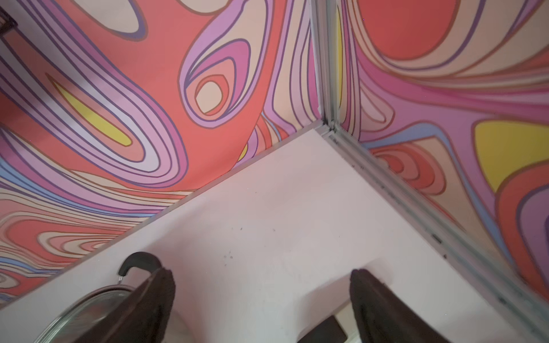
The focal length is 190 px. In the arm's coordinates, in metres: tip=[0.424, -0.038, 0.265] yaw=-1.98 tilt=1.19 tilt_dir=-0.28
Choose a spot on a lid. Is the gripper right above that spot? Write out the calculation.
Lid: at (96, 305)
Spot straight below the gripper: (318, 325)
Gap right in the image ≈ -0.317 m
Gap up in the image ≈ 0.018 m
Image right, in the arm's axes = (cos(yaw), sin(yaw)) = (cos(-1.98), sin(-1.98)) = (-0.398, -0.917)
Image up, in the arm's axes = (-sin(yaw), cos(yaw)) = (0.917, -0.398)
Move = gap right × image right + gap up × image up = -0.317 × (-0.398, -0.917) + 0.018 × (0.917, -0.398) = (0.143, 0.284) m
Goal = tip + move = (0.424, -0.038) + (0.143, 0.284) = (0.567, 0.246) m
Distance to move = √(0.143² + 0.284²) = 0.318 m
Lined up (within 0.02 m)? 0.318 ≥ 0.02, so no
